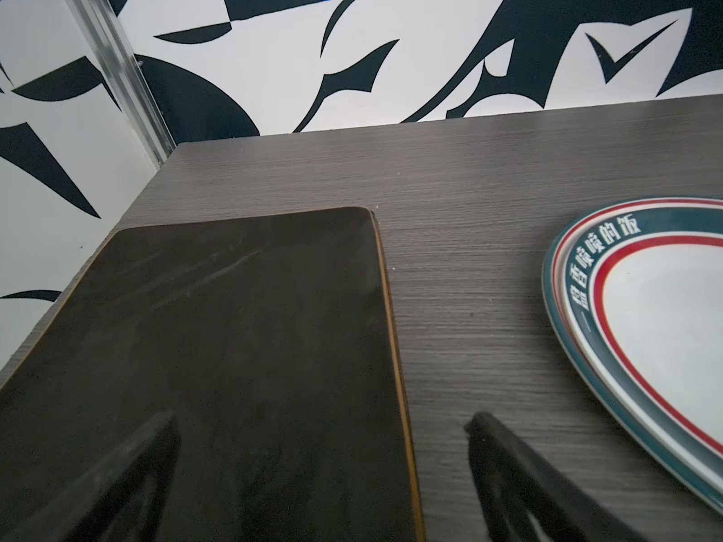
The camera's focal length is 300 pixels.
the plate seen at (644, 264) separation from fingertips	9.0 inches
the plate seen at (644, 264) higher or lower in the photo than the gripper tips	higher
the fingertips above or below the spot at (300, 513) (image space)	above
